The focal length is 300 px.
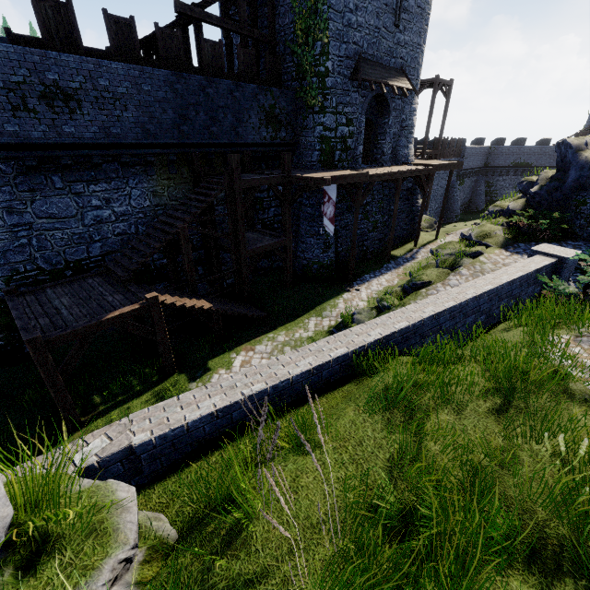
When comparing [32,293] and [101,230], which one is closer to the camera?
[32,293]

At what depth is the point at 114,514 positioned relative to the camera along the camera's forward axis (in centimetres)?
257

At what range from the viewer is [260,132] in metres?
15.8

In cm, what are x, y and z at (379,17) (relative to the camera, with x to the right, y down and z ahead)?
(464, -1528, 1622)

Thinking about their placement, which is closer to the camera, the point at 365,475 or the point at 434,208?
the point at 365,475

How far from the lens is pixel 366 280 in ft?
57.5

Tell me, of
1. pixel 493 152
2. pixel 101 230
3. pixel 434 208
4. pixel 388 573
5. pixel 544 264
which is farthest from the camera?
pixel 493 152

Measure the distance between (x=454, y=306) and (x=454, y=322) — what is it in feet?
1.61

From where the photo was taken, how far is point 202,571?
7.61ft

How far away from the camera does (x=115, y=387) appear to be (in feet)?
32.8

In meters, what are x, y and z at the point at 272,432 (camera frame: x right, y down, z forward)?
(-0.30, 1.82, 3.90)

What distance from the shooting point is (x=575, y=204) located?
15.7 m

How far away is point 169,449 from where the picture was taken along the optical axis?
11.8ft

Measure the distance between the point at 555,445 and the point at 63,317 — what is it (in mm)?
10821

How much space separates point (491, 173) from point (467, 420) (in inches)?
2004

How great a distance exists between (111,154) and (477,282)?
13.3m

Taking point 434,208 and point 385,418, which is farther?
point 434,208

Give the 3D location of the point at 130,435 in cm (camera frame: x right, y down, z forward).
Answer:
(-191, 163, 342)

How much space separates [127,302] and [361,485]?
28.8 feet

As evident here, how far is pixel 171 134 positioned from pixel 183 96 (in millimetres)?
1666

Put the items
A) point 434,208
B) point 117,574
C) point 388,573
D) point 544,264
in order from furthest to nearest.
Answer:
point 434,208
point 544,264
point 117,574
point 388,573

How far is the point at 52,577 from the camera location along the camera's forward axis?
2098mm

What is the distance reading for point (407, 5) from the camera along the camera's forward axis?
56.7ft
